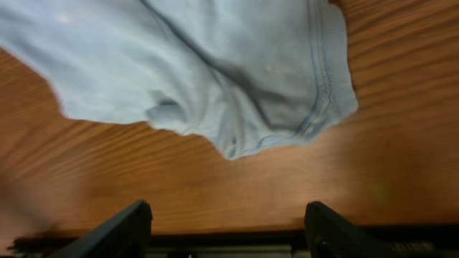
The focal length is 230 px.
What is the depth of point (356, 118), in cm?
17.5
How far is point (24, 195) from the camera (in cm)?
34.9
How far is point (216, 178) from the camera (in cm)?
24.5
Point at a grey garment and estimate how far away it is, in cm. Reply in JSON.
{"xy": [222, 69], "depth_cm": 17.3}
